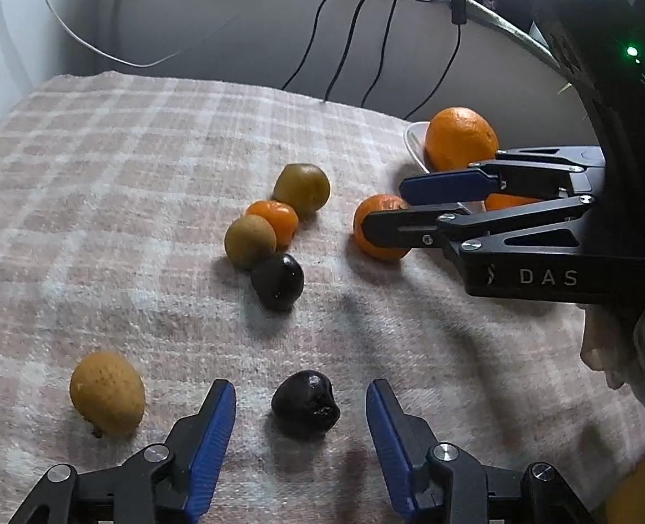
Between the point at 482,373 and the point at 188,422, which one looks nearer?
the point at 188,422

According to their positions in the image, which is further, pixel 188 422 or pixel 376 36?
pixel 376 36

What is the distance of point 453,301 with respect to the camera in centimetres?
19.6

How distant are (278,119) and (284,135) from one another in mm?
28

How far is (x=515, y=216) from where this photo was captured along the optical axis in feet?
0.374

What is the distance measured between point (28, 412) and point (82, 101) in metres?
0.280

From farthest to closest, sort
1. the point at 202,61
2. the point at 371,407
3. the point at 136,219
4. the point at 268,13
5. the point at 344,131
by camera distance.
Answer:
the point at 202,61 → the point at 268,13 → the point at 344,131 → the point at 136,219 → the point at 371,407

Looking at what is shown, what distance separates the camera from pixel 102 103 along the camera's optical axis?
23.7 centimetres

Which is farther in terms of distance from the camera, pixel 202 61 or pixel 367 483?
pixel 202 61

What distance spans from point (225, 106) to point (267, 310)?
21.1 centimetres

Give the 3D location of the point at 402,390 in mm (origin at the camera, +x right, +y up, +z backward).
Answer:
(37, -58, -146)

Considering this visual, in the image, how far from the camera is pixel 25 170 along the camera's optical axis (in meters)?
0.164

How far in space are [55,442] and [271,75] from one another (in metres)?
0.497

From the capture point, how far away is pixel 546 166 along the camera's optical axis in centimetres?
14.6

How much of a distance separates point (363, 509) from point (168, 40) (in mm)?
544

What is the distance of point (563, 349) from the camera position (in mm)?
202

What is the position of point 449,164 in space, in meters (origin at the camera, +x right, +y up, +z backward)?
(0.103, 0.081, -0.257)

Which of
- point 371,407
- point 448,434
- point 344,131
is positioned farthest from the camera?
point 344,131

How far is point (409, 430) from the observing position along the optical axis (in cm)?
8.3

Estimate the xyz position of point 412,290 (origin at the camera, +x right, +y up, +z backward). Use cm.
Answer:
(5.2, -1.6, -19.1)

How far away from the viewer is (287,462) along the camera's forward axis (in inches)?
4.37

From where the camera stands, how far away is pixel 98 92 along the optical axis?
248 mm

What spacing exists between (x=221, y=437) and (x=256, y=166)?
18.2cm
